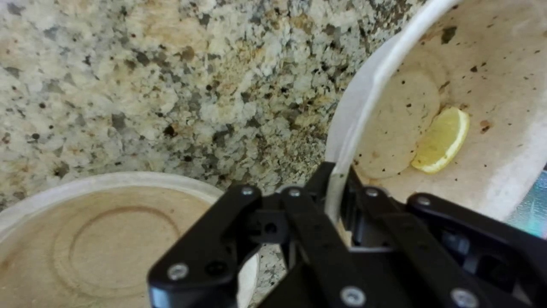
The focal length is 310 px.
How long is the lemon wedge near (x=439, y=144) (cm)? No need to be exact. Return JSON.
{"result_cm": 5}
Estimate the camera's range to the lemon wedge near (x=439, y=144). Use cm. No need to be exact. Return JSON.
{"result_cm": 24}
